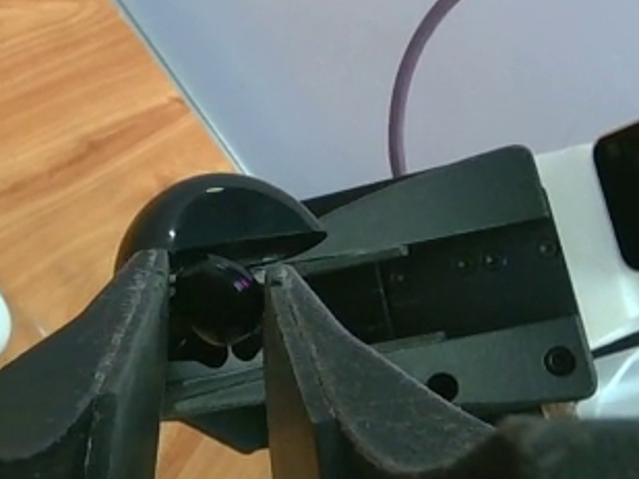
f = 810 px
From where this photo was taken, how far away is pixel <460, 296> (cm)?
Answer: 24.0 cm
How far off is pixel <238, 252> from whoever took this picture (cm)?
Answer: 16.7 cm
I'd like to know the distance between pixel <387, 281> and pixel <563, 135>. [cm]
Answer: 52.3 cm
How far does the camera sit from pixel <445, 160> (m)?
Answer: 0.759 m
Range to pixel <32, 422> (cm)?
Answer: 7.3 cm
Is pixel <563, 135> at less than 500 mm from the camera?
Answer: nope
